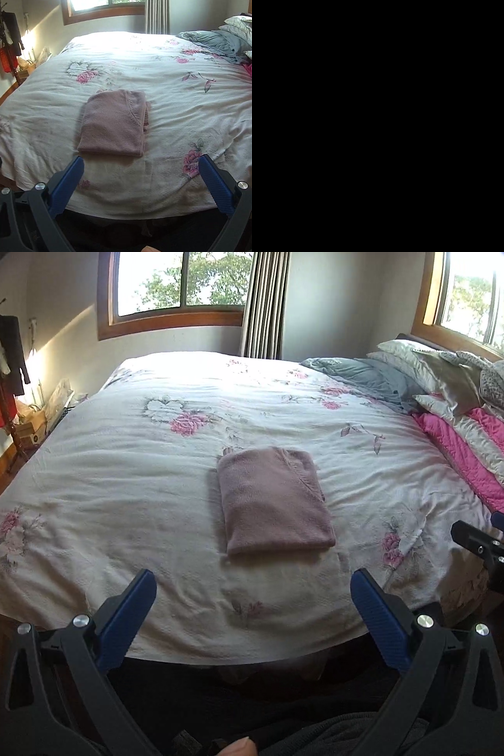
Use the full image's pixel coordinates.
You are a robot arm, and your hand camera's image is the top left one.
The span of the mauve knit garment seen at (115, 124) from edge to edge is 23.1 centimeters.
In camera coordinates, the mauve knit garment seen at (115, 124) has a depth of 45.6 centimeters.
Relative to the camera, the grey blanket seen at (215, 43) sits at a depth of 102.3 centimeters.
